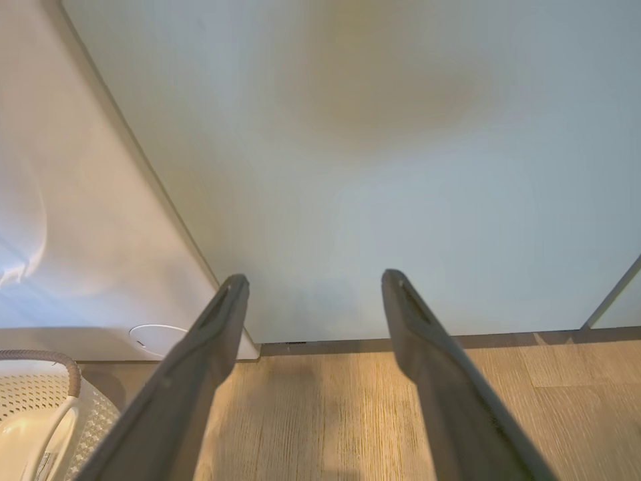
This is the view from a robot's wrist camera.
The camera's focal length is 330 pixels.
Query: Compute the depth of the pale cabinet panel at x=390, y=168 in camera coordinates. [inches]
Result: I'd say 9.3 in.
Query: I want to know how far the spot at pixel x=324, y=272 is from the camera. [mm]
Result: 326 mm or so.
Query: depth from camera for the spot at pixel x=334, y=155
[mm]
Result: Approximately 230 mm.
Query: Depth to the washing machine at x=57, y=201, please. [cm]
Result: Close to 26.4 cm.
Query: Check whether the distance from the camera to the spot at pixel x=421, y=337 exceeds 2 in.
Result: yep
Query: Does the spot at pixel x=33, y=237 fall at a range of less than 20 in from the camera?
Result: yep
